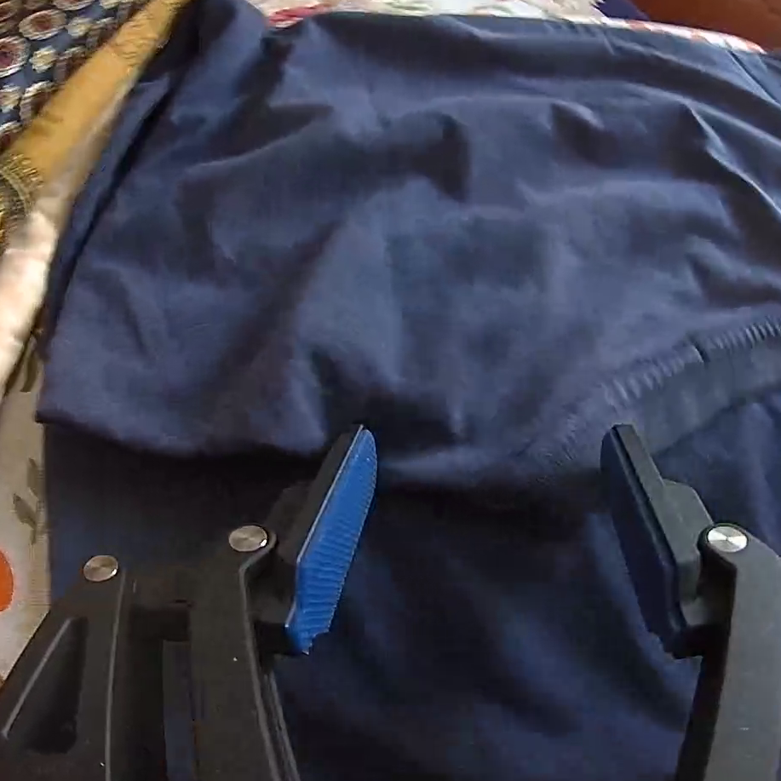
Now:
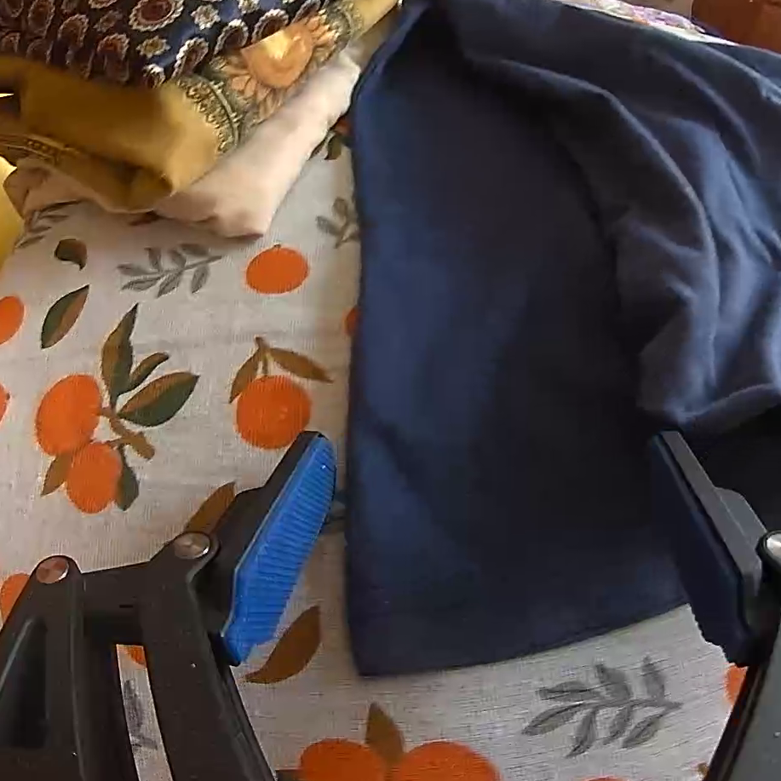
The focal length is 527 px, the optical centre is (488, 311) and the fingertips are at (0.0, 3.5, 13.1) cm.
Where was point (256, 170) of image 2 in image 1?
out of view
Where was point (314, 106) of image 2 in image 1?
out of view
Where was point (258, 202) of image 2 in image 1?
out of view
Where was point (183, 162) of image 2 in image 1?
out of view
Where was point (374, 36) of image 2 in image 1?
[85, 156]
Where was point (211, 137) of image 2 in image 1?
out of view
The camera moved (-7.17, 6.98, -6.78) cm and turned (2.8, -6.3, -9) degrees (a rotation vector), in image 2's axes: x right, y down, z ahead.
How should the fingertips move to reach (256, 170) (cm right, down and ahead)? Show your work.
Same point in image 1: out of view, so can't triangulate
Estimated depth ≈ 16.5 cm
Right of the camera ≈ -8.0 cm
Down from the camera ≈ -4.9 cm
Offset = (right, down, depth) - fingertips = (-8.0, -4.9, 16.5) - (0.0, 3.5, 13.1) = (-8.0, -8.4, 3.4) cm
Is that point where the fingertips would close? no
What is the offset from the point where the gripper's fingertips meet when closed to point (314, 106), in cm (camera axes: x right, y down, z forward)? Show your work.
Same point in image 1: out of view, so can't triangulate
Estimated depth ≈ 19.4 cm
Right of the camera ≈ -7.0 cm
Down from the camera ≈ -8.3 cm
Offset = (right, down, depth) - fingertips = (-7.0, -8.3, 19.4) - (0.0, 3.5, 13.1) = (-7.0, -11.8, 6.3) cm
Is that point where the fingertips would close? no
